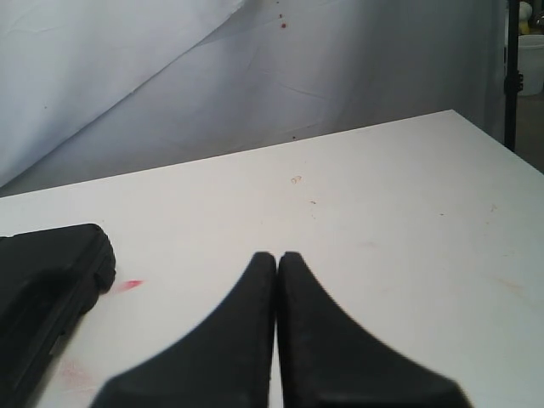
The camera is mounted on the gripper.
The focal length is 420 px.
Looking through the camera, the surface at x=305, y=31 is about 86.3 cm away.
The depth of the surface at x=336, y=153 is 63.5 cm.
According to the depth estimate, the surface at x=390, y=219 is 46.9 cm from the camera.
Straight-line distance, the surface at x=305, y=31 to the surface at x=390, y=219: 53.4 cm.
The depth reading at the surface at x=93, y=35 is 83.6 cm.
